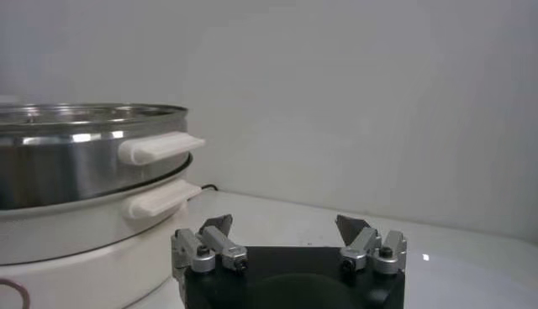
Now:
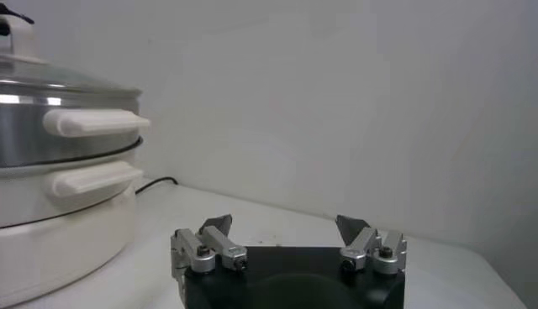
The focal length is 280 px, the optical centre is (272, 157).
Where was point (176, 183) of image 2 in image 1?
[217, 189]
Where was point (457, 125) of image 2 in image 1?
[503, 114]
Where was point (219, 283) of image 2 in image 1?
on the gripper
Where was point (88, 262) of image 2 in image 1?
[159, 275]
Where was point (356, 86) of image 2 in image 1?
[391, 82]
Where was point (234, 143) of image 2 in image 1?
[270, 147]
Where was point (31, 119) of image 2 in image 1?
[108, 152]
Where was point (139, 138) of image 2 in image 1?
[189, 154]
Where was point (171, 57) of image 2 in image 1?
[203, 68]
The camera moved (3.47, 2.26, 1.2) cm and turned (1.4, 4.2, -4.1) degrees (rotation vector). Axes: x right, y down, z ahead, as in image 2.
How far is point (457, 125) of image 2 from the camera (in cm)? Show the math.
Match in image 1: (503, 114)
Lens distortion: small
With the camera's turn undone = (503, 114) rotated by (-1.4, -4.2, 4.1) degrees = (472, 138)
Disparity in x = 472 - 457 = 15 px
Pixels from centre = 472 - 272 = 200 px
Depth = (focal length · move right - pixels from centre · move ahead) / disparity = (280 · 3.47 - 200 · 1.2) / 15 = (971.6 - 240) / 15 = 731.6 / 15 = 48.8 cm
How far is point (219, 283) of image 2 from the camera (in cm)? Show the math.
Match in image 1: it moves with the camera, so can't triangulate
Estimated depth ≈ 12.8 cm
